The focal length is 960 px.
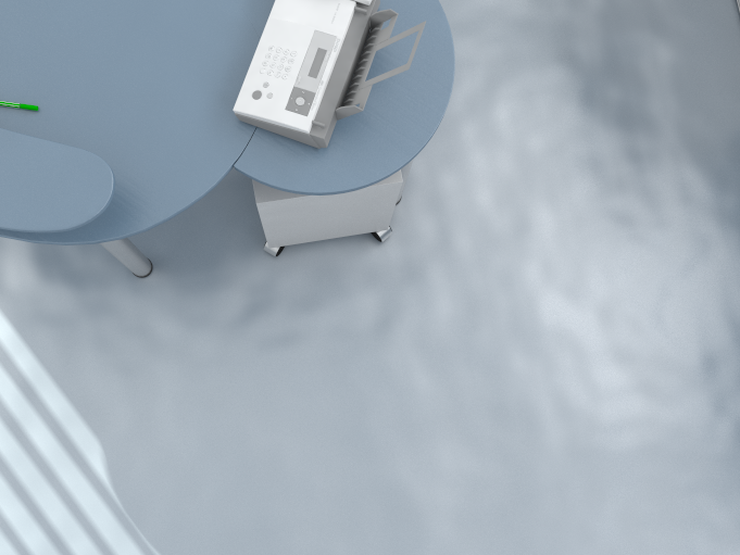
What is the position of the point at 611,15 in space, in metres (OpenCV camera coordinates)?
(0.76, -0.83, 3.05)

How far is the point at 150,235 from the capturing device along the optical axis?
2.86 meters

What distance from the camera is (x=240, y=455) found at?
2.77 meters

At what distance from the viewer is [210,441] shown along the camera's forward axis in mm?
2769

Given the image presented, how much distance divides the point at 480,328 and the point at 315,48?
110cm

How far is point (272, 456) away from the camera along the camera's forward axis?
2.77 meters

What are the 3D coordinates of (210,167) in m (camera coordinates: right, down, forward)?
(-0.35, -0.24, 2.12)

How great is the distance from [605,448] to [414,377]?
605 millimetres

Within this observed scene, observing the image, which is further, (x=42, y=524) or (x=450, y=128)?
(x=450, y=128)

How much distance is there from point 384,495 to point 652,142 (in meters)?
1.36

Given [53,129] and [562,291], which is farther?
[562,291]

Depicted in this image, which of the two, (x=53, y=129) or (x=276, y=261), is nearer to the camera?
(x=53, y=129)

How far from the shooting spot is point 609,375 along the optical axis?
286 cm

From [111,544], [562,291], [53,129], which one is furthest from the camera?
[562,291]

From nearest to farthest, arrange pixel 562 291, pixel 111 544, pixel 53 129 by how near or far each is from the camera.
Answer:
1. pixel 53 129
2. pixel 111 544
3. pixel 562 291

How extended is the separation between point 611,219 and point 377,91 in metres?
1.08

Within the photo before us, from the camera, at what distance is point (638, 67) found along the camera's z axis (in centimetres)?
302

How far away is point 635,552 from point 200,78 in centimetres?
180

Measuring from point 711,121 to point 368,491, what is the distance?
1.56 meters

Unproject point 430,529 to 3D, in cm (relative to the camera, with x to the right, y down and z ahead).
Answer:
(18, 73, 276)

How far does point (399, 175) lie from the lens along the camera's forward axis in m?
2.30

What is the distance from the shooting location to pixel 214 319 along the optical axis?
2.83 meters

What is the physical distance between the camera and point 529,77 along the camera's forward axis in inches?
118
